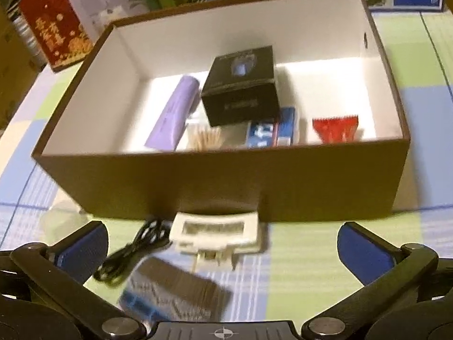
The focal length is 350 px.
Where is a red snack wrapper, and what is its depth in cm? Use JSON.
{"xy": [332, 129], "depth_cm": 36.0}
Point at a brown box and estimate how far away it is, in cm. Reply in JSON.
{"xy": [332, 68], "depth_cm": 45.8}
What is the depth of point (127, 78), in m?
0.509
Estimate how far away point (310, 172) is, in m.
0.266
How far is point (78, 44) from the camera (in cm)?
61.9
